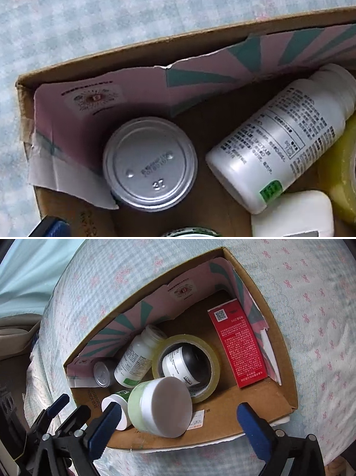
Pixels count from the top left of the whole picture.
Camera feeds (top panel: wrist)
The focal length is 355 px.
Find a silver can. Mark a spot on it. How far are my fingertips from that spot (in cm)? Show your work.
Where the fingertips would meet: at (222, 214), depth ≈ 13.1 cm
Silver can: at (149, 165), depth ≈ 19.0 cm
Ahead = object depth - fingertip depth = 19.0 - 13.1 = 5.9 cm
Right of the fingertips ≈ -4.0 cm
Down from the fingertips ≈ -1.1 cm
Total distance = sqrt(ahead^2 + right^2 + down^2) = sqrt(5.9^2 + (-4.0)^2 + (-1.1)^2) = 7.2 cm
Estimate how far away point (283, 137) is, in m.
0.199
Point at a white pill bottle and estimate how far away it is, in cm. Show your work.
Position in the image: (283, 137)
Edge pixels: (264, 105), (315, 162)
Apparent size = sqrt((315 - 264)^2 + (162 - 105)^2) = 76 px
Physical size ≈ 4.6 cm
Depth = focal length * physical size / apparent size = 355 * 4.6 / 76 = 21.5 cm
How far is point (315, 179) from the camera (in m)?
0.245
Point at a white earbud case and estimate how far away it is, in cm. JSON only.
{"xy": [292, 224], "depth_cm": 21.8}
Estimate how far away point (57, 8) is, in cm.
23.2
